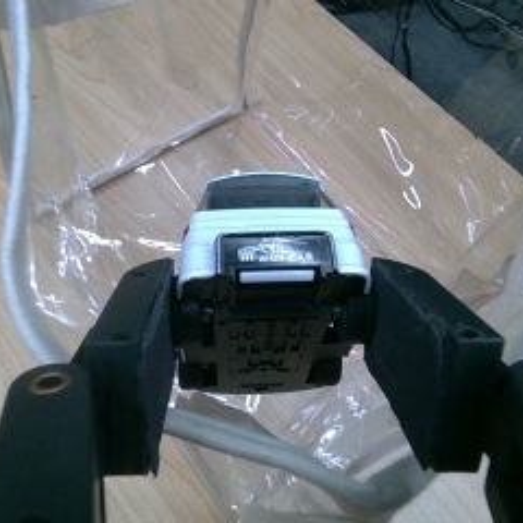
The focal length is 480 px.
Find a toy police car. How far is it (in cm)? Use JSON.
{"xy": [273, 271], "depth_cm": 9.4}
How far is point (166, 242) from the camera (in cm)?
32.5
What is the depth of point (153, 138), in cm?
36.4
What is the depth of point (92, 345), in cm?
7.0
